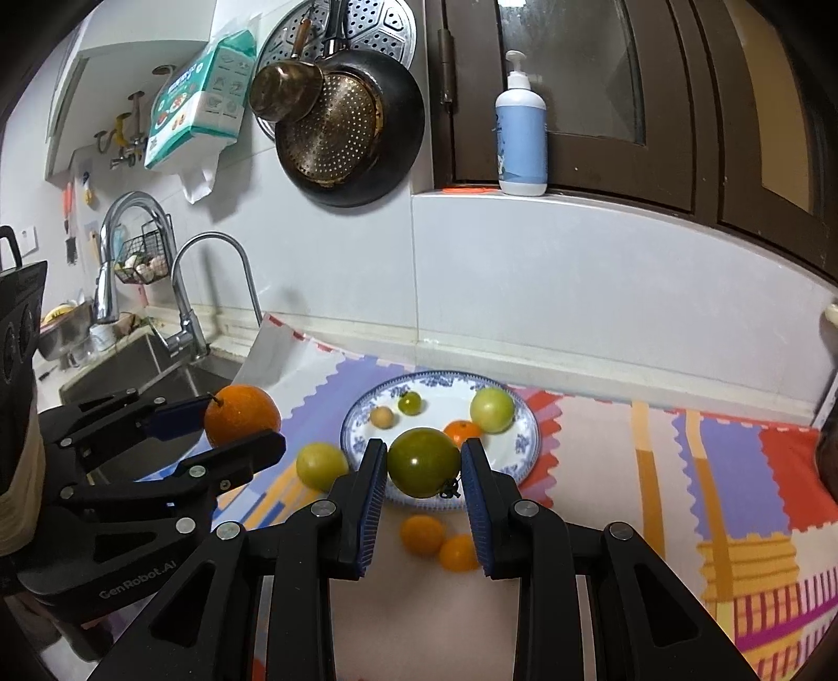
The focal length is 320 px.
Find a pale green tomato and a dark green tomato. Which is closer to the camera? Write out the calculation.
Pale green tomato: pixel (493, 410), depth ≈ 33.1 cm
Dark green tomato: pixel (423, 462), depth ≈ 11.0 cm
Compare the depths: 11.0 < 33.1
Closer to the camera: dark green tomato
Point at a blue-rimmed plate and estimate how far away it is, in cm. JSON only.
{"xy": [527, 419], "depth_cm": 35.1}
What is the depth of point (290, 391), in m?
0.44
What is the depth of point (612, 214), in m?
0.28
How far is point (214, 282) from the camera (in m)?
0.59
